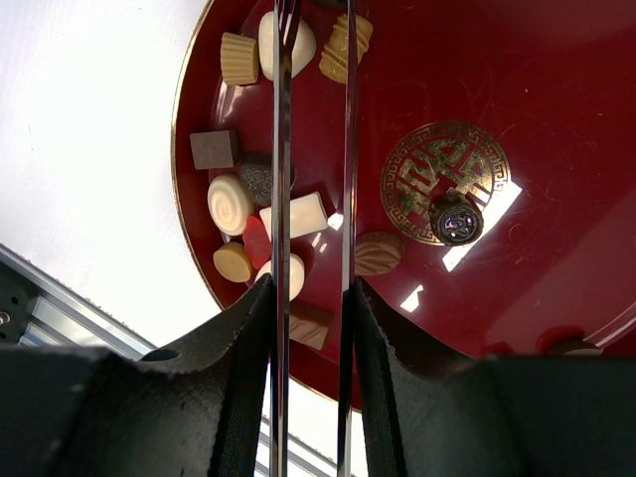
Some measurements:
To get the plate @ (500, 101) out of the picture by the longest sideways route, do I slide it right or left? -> left
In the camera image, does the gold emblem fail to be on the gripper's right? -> no
